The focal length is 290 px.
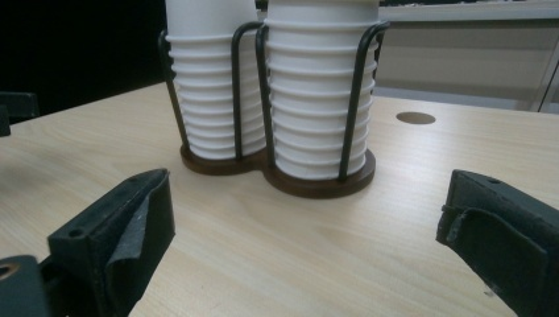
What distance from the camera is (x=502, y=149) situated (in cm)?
29.1

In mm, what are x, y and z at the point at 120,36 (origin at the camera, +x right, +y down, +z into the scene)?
(-693, -534, 1245)

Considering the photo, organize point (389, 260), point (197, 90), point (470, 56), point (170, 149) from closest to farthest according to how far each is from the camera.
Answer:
point (389, 260)
point (197, 90)
point (170, 149)
point (470, 56)

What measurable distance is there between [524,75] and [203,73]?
1.561 metres

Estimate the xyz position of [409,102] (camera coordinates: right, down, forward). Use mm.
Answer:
(198, -85, 434)

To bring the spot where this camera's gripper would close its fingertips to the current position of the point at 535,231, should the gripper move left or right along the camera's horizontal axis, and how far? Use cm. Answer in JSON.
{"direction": "right", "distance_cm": 4.8}

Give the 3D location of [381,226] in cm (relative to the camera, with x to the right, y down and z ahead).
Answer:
(7.4, 4.9, 20.6)

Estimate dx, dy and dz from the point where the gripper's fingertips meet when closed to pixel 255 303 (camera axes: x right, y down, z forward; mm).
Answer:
(-22, 74, 47)

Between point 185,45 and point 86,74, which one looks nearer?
point 185,45

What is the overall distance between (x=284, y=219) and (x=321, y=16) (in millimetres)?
143

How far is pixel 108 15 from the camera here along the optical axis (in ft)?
3.907

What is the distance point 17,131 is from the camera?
0.420 metres

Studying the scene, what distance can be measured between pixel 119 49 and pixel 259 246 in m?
1.363

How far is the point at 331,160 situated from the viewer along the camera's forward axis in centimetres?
23.0

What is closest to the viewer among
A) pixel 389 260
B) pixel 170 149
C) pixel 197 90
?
pixel 389 260

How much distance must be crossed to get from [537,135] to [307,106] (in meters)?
0.286

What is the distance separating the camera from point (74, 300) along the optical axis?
5.6 cm

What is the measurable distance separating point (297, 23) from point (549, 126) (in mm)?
343

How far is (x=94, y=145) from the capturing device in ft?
1.171

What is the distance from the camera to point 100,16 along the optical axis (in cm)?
116.6

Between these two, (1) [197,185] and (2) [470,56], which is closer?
(1) [197,185]

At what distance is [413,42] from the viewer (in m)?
1.398

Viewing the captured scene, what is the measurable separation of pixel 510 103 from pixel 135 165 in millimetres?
1615

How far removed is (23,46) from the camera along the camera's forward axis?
0.979 m

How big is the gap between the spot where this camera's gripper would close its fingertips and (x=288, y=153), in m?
0.128

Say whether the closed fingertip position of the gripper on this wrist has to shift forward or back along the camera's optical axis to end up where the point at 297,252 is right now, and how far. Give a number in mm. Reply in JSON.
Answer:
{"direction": "forward", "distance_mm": 77}
